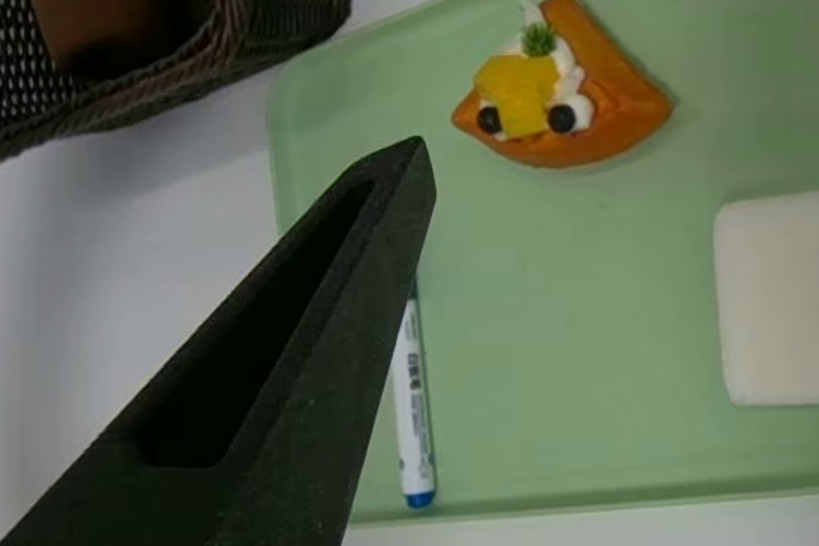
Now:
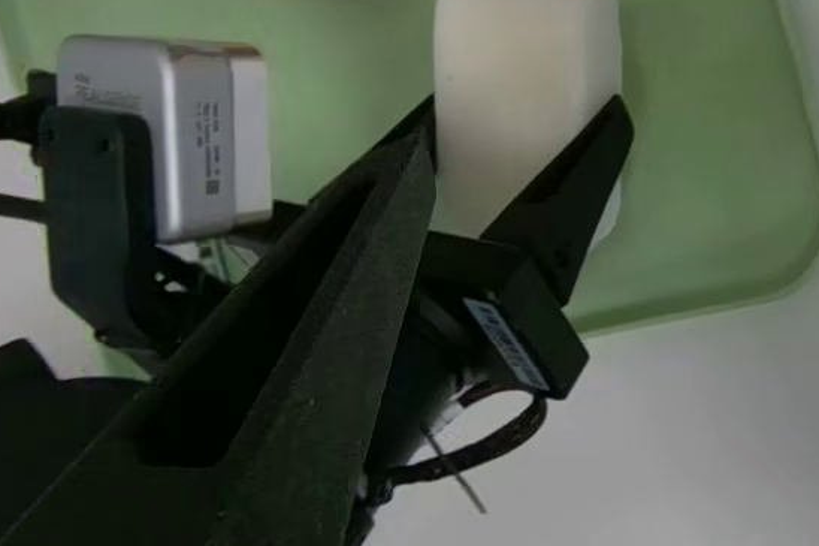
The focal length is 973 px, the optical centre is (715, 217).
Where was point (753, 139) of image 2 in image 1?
out of view
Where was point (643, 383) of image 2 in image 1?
[793, 544]
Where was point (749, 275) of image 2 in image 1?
out of view
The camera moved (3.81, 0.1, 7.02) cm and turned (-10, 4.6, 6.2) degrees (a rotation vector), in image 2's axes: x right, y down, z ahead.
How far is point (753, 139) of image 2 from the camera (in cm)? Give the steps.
Match in image 1: out of view, so can't triangulate
Estimated depth ~ 33.5 cm
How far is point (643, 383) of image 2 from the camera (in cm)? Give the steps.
Match in image 1: (793, 544)
Lens distortion: small
With the camera's turn undone = (793, 544) rotated by (10, -4.6, -6.2) degrees = (737, 357)
Disparity in x = 737 - 643 = 94 px
Pixels from centre = 737 - 715 = 22 px
Depth = (focal length * move right - pixels from centre * move ahead) / disparity = (973 * 3.81 - 22 * 7.02) / 94 = (3707.13 - 154.44) / 94 = 3552.69 / 94 = 37.8 cm
